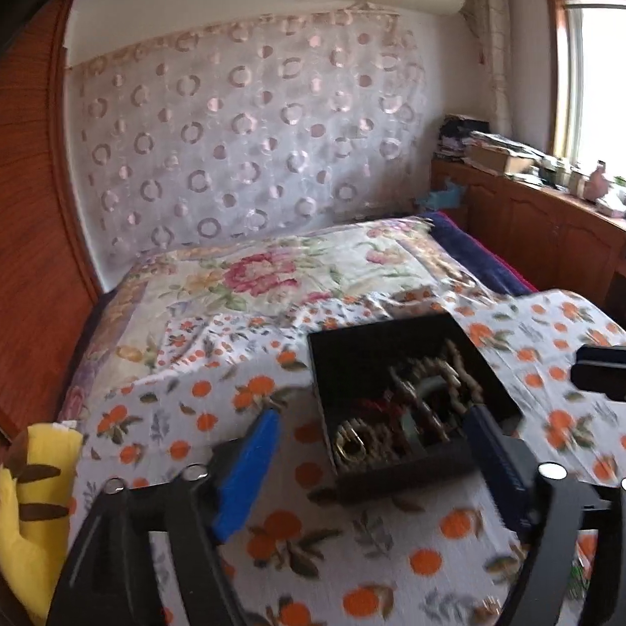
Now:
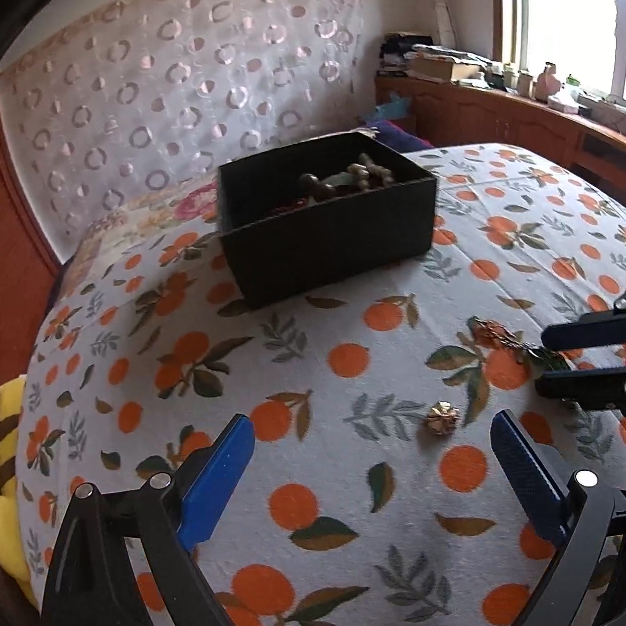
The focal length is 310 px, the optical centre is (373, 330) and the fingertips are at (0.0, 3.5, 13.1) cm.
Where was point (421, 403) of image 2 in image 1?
[475, 598]
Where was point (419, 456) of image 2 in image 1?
out of view
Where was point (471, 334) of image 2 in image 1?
[519, 543]
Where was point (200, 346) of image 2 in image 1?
[293, 527]
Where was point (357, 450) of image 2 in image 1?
out of view
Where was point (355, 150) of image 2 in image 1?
[442, 333]
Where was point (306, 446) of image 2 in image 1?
[389, 624]
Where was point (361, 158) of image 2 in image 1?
[448, 347]
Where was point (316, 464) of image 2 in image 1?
out of view
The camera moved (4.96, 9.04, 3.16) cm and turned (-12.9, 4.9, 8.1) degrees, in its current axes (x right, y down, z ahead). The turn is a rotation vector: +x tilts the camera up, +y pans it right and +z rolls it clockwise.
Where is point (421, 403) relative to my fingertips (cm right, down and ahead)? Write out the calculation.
Same point in image 1: (475, 598)
Lens distortion: too large to triangulate
Estimated depth ~ 13.9 cm
Right of the camera = (x - centre x) * depth / focal length = (421 - 373) * 13.9 / 310 = 2.2 cm
Down from the camera = (y - centre y) * depth / focal length = (403 - 330) * 13.9 / 310 = 3.3 cm
Offset = (right, down, depth) - fingertips = (2.2, 3.3, 13.9) - (0.0, 3.5, 13.1) = (2.2, -0.2, 0.8) cm
Between the fingers? maybe
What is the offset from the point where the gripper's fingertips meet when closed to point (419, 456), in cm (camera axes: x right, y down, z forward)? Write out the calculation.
Same point in image 1: out of view, so can't triangulate
Estimated depth ~ 12.3 cm
Right of the camera ~ 2.0 cm
Down from the camera ~ 5.4 cm
Offset = (right, down, depth) - fingertips = (2.0, 5.4, 12.3) - (0.0, 3.5, 13.1) = (2.0, 1.9, -0.8) cm
Between the fingers? maybe
